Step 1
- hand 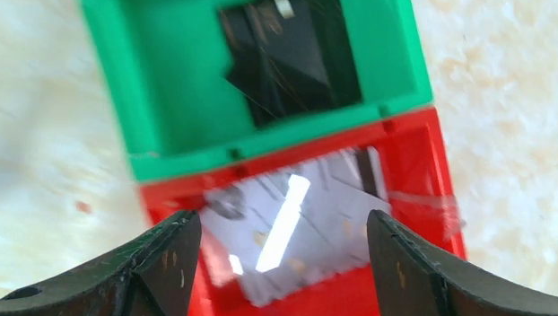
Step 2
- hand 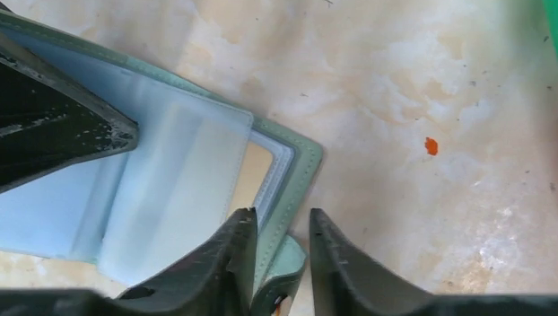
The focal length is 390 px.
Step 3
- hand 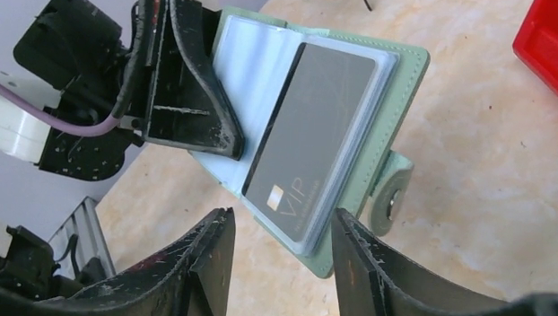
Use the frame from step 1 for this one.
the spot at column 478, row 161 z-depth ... 33.4 cm
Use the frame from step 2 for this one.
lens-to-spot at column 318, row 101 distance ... 16.4 cm
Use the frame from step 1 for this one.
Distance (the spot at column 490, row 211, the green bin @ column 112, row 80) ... 32.0 cm
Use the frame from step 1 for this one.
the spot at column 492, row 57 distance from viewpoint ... 33.5 cm
